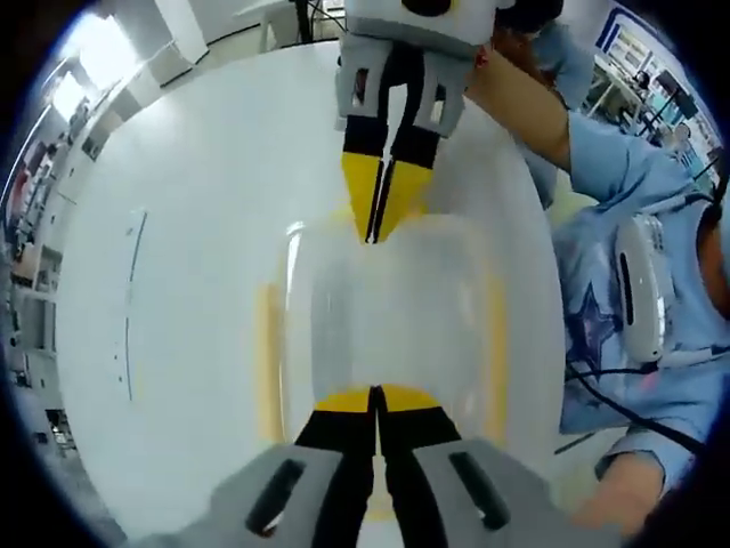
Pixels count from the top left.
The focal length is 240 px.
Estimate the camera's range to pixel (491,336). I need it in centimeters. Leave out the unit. 20.1
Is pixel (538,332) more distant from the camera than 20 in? No.
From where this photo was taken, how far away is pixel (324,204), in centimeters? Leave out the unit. 23.4
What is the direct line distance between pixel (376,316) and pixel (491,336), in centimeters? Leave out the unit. 11.0
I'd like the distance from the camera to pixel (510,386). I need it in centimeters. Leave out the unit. 18.8
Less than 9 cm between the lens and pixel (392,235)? No.
